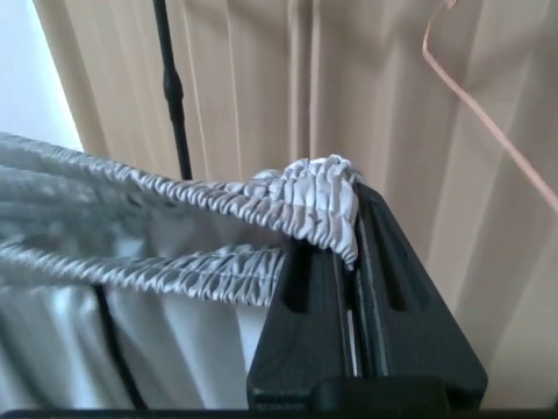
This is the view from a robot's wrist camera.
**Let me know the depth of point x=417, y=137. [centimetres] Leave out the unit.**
64.1

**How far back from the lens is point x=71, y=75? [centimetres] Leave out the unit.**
127.1

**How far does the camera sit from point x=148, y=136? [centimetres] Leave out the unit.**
116.7

